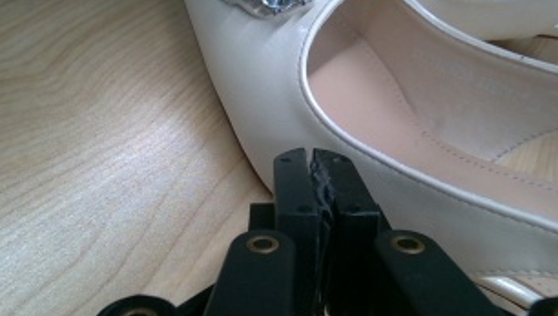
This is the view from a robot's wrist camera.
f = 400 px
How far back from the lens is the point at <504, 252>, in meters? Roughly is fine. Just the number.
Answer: 0.08
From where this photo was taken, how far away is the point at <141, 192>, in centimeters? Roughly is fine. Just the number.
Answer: 12
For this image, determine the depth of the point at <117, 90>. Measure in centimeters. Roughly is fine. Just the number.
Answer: 13
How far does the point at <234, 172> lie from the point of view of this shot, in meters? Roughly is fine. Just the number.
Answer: 0.13
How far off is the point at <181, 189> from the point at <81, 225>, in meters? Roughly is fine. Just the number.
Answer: 0.03
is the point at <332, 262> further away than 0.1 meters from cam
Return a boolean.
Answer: False
